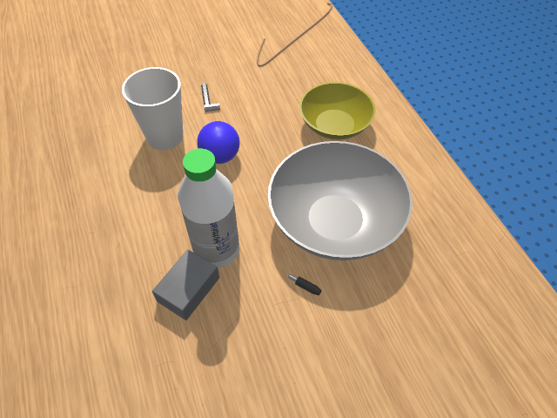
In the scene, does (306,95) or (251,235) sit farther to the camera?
(306,95)

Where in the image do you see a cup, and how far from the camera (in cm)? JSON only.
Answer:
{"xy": [159, 116], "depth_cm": 60.9}

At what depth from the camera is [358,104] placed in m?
0.701

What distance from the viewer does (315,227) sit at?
595 millimetres

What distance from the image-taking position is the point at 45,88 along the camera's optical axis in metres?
0.743

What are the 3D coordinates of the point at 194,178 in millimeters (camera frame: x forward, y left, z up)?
(449, 78, 28)

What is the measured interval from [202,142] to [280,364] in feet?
0.961

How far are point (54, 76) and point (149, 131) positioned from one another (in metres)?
0.246

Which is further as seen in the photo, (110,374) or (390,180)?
(390,180)

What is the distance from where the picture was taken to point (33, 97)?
2.402 feet

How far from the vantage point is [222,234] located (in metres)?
0.513

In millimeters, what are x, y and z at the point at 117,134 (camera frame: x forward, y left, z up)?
(689, 231, 107)

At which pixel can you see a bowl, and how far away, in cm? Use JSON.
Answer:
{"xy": [337, 110], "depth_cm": 71.3}

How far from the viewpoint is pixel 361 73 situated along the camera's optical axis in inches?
30.18

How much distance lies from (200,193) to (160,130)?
20.8 cm

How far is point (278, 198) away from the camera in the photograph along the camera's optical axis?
58.9 centimetres

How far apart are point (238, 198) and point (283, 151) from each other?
99mm

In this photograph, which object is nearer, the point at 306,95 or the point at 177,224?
the point at 177,224

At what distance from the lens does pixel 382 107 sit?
72.3cm
